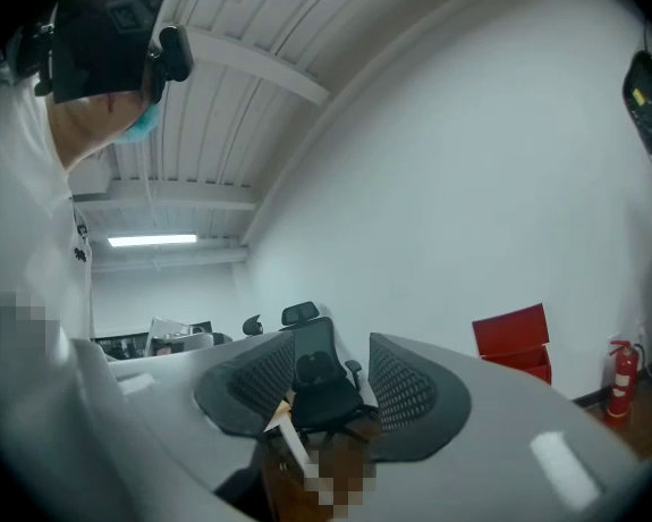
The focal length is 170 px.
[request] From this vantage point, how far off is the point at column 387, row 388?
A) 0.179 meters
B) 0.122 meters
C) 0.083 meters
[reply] C)
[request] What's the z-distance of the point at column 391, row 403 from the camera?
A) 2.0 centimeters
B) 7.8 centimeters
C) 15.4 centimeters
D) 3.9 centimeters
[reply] B)
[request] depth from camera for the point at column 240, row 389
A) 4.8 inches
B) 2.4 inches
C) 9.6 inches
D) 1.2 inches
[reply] B)
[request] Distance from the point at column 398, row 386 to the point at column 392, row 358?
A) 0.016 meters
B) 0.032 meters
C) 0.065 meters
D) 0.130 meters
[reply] A)
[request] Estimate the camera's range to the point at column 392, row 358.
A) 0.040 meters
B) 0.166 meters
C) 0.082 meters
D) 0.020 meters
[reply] C)
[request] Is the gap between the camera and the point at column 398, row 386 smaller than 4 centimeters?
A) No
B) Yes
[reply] A)
